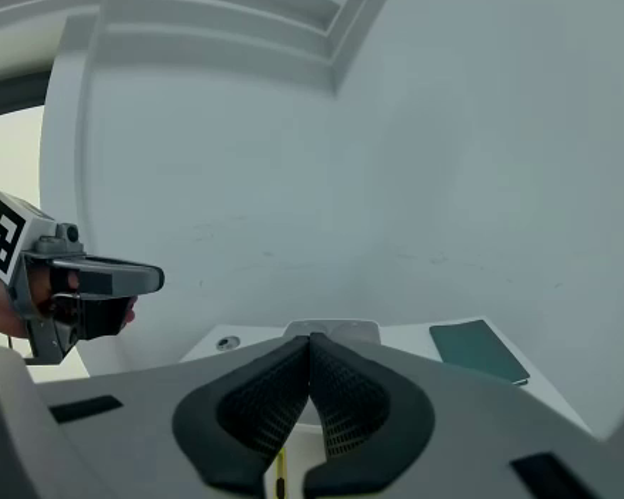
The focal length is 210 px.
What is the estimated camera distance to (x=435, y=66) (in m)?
0.46

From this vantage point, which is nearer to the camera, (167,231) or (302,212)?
(167,231)

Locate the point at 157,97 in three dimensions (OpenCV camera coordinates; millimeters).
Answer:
(-470, -444, 468)

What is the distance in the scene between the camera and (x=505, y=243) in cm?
45.5

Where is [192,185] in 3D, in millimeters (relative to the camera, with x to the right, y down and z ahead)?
(-360, -187, 579)

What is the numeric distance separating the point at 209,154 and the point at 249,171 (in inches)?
5.52

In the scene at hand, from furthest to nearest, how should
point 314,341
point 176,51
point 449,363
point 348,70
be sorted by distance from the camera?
point 348,70 → point 176,51 → point 449,363 → point 314,341

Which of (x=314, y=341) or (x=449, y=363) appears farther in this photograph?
(x=449, y=363)

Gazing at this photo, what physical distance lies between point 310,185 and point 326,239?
228mm

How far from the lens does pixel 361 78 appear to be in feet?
2.26

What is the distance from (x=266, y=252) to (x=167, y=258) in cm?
31.9

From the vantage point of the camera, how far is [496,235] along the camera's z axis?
470 mm

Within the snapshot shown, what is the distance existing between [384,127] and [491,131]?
1.195 ft

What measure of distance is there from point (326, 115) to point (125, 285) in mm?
918

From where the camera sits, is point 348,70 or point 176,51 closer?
point 176,51

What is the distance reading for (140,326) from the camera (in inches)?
20.89

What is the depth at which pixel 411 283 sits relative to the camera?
2.406 ft

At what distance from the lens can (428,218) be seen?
63.4 cm

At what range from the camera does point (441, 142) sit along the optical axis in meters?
0.53

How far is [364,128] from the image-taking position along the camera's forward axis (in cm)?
74.9

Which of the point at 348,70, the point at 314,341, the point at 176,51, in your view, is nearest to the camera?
the point at 314,341

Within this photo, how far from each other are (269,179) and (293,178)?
0.318ft

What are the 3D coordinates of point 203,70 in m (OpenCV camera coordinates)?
(-0.363, -0.583, 0.527)
